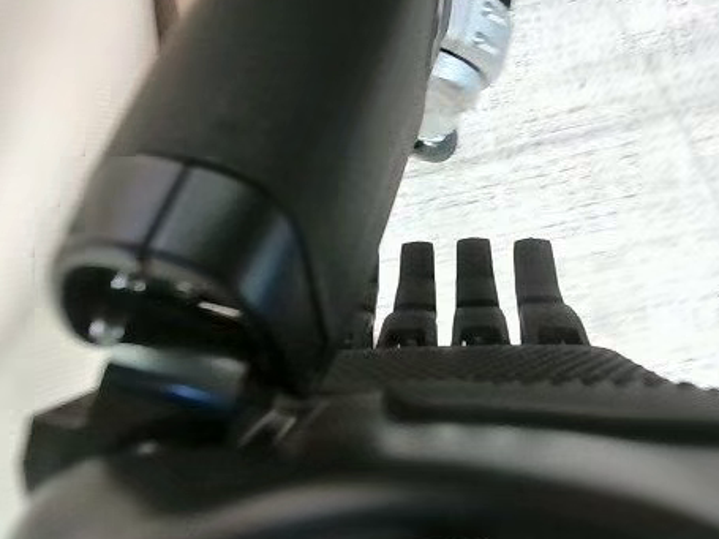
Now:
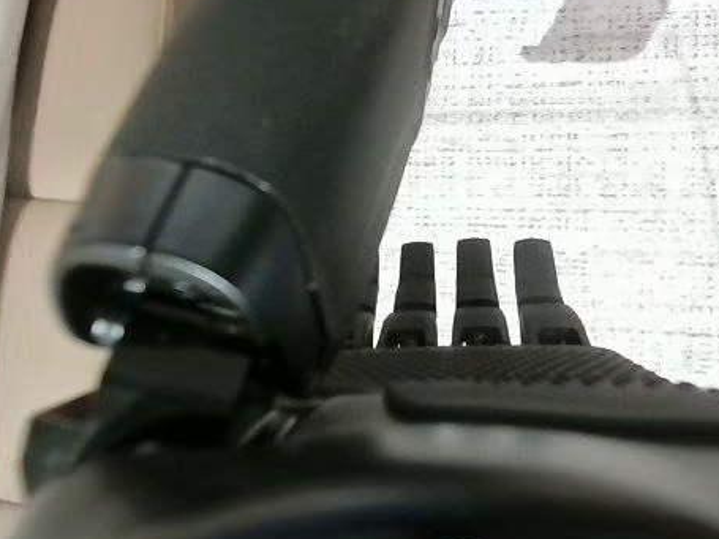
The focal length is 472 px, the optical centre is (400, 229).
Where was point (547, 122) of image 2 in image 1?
[566, 145]
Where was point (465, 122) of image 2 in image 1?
[496, 159]
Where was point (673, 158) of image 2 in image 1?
[672, 154]
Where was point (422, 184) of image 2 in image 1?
[471, 219]
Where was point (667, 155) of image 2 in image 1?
[671, 152]
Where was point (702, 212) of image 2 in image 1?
[709, 193]
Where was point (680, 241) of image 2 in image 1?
[696, 220]
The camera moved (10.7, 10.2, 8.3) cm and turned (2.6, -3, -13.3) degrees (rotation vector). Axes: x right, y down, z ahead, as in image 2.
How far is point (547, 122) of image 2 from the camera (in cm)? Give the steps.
In image 1: (566, 145)
Lens distortion: small
Without the rotation = (566, 145) rotated by (-2.6, 3, 13.3) degrees = (606, 209)
Parallax in y = 209 - 122 = 87 px
Pixels from centre = 209 - 229 = -20 px
Depth = (focal length * move down - pixels from centre * move ahead) / parallax = (472 * 10.2 - (-20) * 8.3) / 87 = (4814.4 - (-166)) / 87 = 4980.4 / 87 = 57.2 cm
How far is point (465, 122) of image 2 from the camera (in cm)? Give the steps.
In image 1: (496, 159)
Lens distortion: small
Without the rotation = (496, 159) rotated by (-2.6, 3, 13.3) degrees = (533, 207)
Parallax in y = 207 - 122 = 85 px
Pixels from centre = 207 - 229 = -22 px
Depth = (focal length * move down - pixels from centre * move ahead) / parallax = (472 * 10.2 - (-22) * 8.3) / 85 = (4814.4 - (-182.6)) / 85 = 4997 / 85 = 58.8 cm
